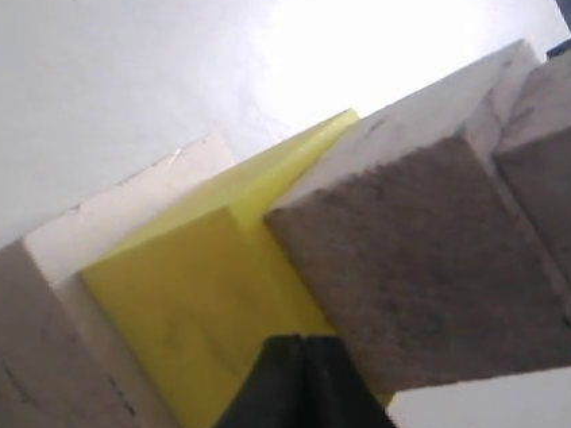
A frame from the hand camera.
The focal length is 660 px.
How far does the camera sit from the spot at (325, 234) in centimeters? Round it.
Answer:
13cm
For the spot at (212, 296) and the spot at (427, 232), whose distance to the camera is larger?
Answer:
the spot at (212, 296)
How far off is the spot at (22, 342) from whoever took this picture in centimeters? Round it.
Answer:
19cm
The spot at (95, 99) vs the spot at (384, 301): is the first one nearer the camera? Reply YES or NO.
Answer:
NO
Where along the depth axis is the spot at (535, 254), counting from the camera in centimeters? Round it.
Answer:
11cm
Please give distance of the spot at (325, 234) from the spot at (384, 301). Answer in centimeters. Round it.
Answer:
2cm
